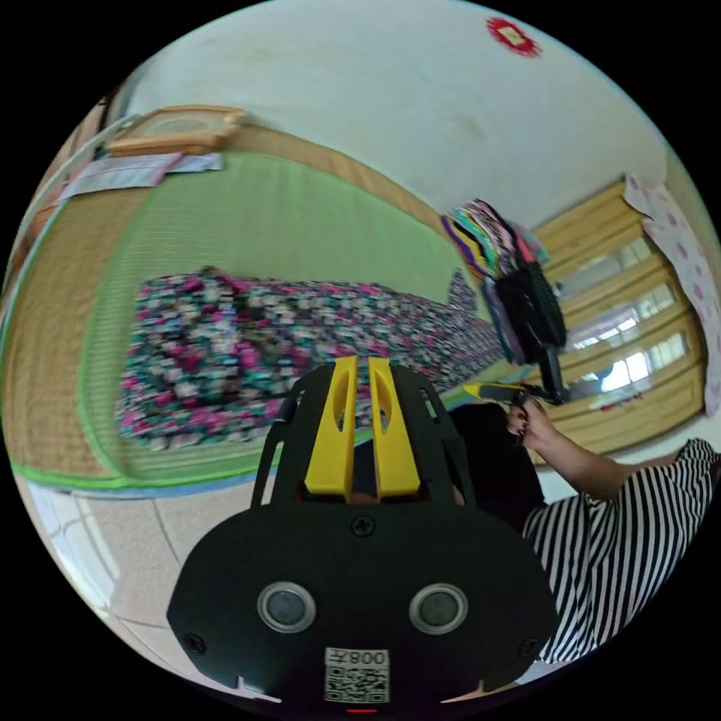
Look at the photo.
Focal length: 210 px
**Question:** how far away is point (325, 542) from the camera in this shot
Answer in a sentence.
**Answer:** That's 4.3 centimetres.

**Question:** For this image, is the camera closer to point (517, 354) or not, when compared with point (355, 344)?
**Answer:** No.

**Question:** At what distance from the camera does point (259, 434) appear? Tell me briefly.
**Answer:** Depth: 27.2 centimetres.

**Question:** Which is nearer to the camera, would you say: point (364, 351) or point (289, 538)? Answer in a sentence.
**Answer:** That's point (289, 538).

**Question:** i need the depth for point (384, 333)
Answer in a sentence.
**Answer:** I'd estimate 47.8 centimetres.

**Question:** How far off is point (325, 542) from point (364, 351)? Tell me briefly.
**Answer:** Just about 39.2 centimetres.

